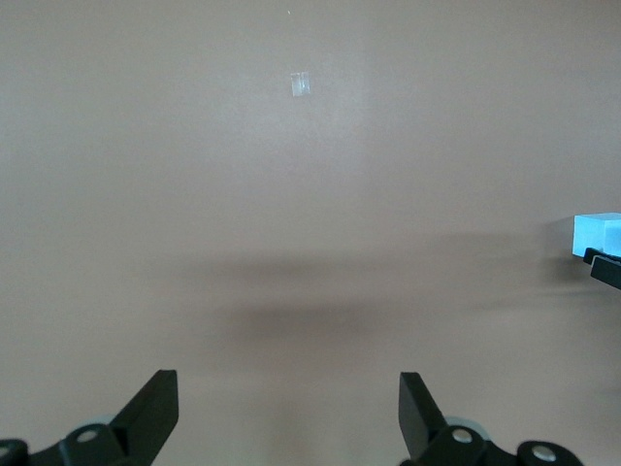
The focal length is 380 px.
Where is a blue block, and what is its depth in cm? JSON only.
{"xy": [596, 230], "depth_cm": 51.3}
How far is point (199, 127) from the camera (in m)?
0.51
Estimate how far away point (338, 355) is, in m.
0.57
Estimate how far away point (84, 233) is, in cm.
53.6
